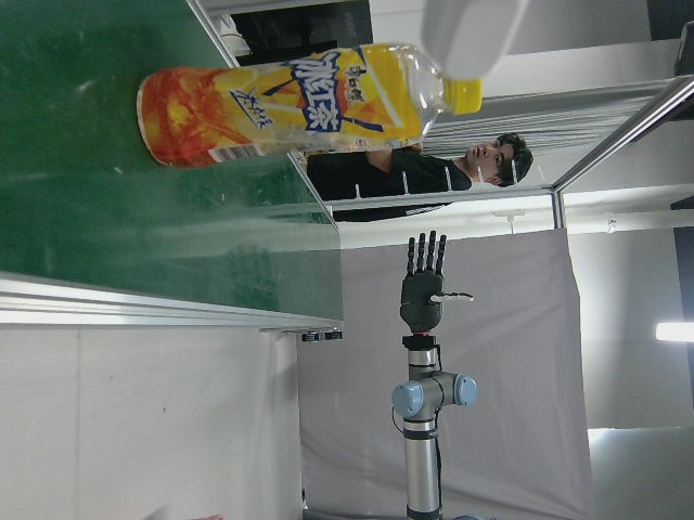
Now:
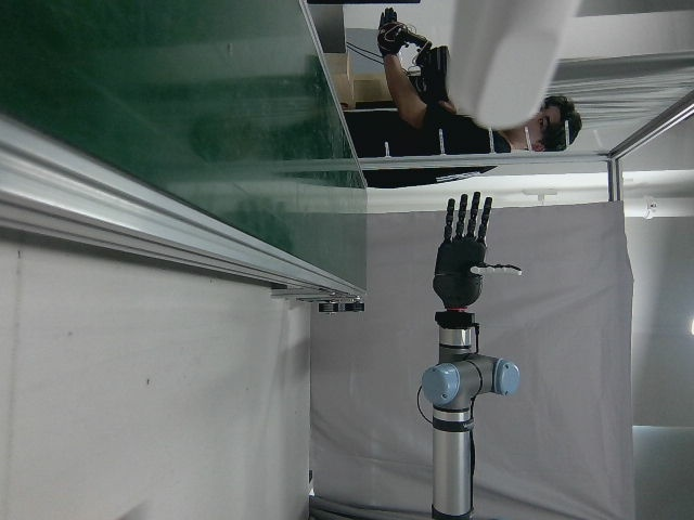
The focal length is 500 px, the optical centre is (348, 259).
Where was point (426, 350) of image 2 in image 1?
[400, 370]
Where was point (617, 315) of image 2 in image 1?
[567, 329]
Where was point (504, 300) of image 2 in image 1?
[468, 321]
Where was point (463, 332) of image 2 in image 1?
[427, 352]
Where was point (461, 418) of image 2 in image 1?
[427, 427]
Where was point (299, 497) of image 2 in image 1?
[293, 510]
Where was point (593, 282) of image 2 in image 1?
[544, 301]
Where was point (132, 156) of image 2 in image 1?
[180, 288]
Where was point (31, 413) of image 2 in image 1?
[90, 436]
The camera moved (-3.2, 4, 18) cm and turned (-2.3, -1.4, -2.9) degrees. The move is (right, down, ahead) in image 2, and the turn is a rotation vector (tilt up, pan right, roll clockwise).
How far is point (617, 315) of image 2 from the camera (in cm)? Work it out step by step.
Same point in image 1: (567, 329)
Lens distortion: small
With the camera's turn undone = (567, 329) rotated by (2.3, 1.4, 2.9) degrees = (577, 321)
Shift in x = 577 − 617 = -40 px
Pixels from centre = 577 − 348 = 229 px
Depth = (focal length × move right − pixels from centre × move ahead) ÷ shift = (500 × (-3.2) − 229 × 18) ÷ (-40) = (-1600 − 4122) ÷ (-40) = -5722 ÷ (-40) = 143.1 cm
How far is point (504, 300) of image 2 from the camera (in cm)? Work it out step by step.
Same point in image 1: (468, 321)
Lens distortion: small
With the camera's turn undone = (468, 321) rotated by (2.3, 1.4, 2.9) degrees = (478, 307)
Shift in x = 478 − 504 = -26 px
Pixels from centre = 478 − 348 = 130 px
Depth = (focal length × move right − pixels from centre × move ahead) ÷ shift = (500 × (-3.2) − 130 × 18) ÷ (-26) = (-1600 − 2340) ÷ (-26) = -3940 ÷ (-26) = 151.5 cm
